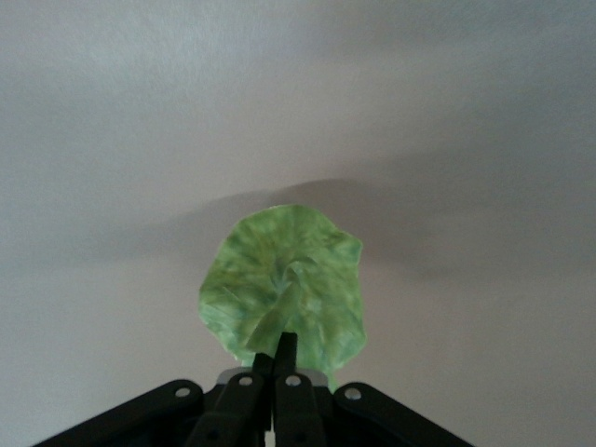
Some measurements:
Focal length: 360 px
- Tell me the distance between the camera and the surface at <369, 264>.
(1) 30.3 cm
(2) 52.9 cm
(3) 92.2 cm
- (1)
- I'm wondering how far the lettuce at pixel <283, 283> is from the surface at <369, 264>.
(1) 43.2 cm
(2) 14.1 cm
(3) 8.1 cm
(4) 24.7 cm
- (2)
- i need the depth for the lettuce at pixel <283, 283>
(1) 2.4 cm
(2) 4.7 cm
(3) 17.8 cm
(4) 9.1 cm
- (3)
